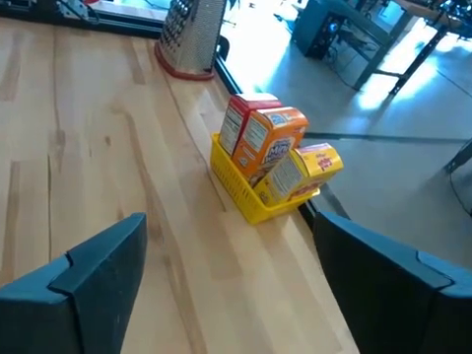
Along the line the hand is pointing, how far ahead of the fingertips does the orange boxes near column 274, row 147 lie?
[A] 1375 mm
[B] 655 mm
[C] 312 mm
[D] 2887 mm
[C]
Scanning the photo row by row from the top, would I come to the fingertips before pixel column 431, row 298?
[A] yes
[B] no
[A]
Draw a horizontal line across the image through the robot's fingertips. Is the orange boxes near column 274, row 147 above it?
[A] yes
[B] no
[A]
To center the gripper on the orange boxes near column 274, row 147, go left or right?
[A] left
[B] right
[B]
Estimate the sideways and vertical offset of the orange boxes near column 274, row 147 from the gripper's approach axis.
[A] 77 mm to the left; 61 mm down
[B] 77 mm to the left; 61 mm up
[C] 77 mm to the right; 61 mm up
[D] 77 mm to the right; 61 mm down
[D]
